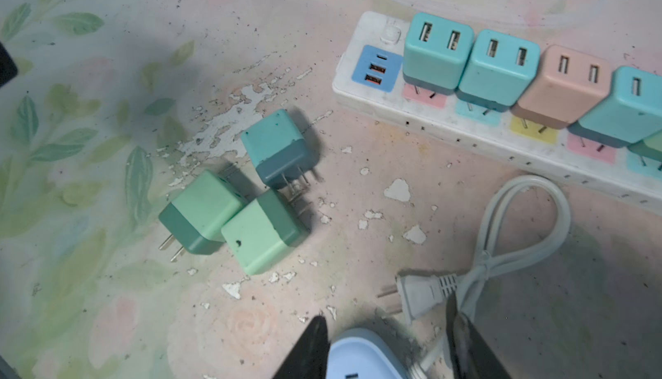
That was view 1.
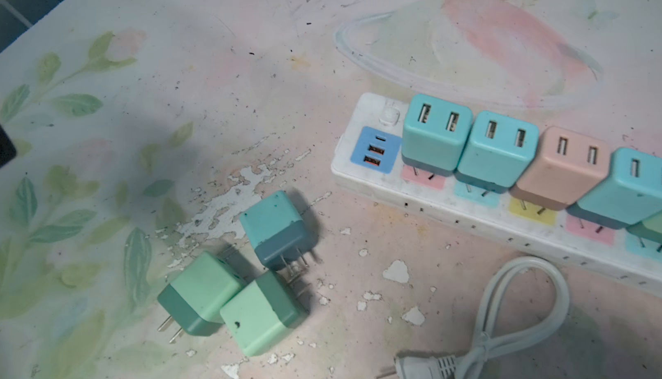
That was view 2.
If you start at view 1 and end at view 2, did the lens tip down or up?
up
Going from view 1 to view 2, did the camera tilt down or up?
up
